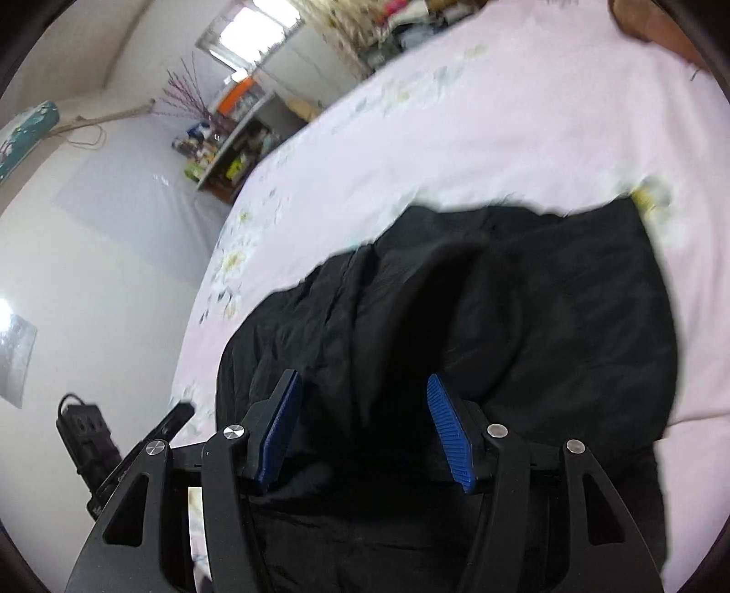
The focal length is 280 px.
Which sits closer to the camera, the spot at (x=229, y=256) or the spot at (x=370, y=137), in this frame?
The spot at (x=370, y=137).
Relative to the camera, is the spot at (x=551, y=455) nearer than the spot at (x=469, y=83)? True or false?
True.
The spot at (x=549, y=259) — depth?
Approx. 6.1 in.
